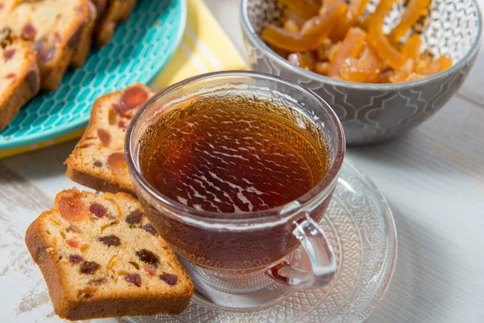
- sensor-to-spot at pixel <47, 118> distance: 0.456 m.
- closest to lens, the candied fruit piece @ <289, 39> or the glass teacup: The glass teacup.
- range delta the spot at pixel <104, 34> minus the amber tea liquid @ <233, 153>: 0.144 m.
